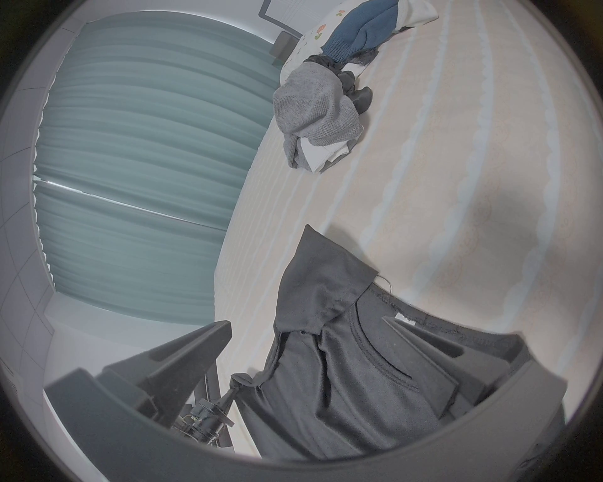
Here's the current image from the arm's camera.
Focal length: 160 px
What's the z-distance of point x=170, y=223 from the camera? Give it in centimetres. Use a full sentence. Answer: The range from the camera to point x=170, y=223 is 123.0 centimetres.
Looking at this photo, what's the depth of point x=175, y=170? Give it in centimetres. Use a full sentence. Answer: The distance between the camera and point x=175, y=170 comes out to 104.9 centimetres.
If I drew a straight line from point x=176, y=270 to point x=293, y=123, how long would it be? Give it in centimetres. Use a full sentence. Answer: A string stretched from point x=176, y=270 to point x=293, y=123 would measure 187.5 centimetres.
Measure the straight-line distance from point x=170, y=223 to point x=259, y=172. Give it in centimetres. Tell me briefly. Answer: Straight-line distance, point x=170, y=223 to point x=259, y=172: 112.2 centimetres.
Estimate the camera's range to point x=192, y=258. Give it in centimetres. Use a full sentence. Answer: The photo places point x=192, y=258 at a depth of 149.1 centimetres.
